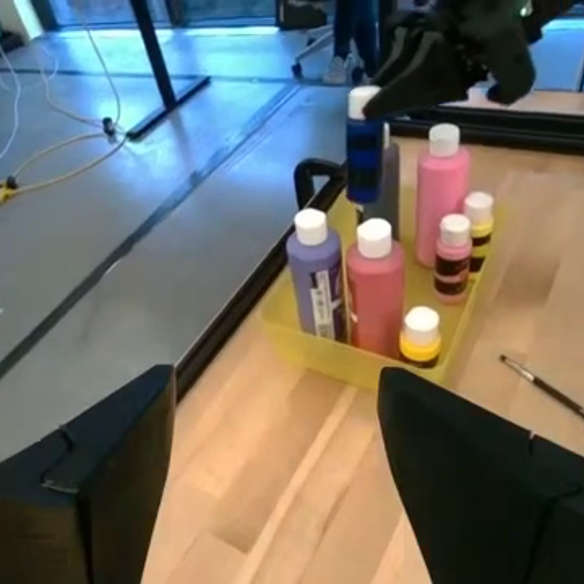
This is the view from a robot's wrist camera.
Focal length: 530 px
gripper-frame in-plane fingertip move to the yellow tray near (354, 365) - right by 107 mm; down by 172 mm
